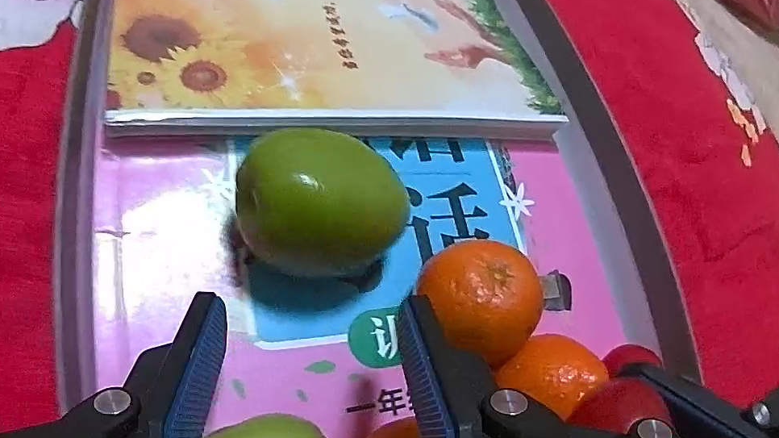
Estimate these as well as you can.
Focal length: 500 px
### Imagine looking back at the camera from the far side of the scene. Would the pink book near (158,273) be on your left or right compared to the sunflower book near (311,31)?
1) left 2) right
2

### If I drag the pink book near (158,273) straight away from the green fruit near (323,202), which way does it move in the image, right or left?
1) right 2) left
2

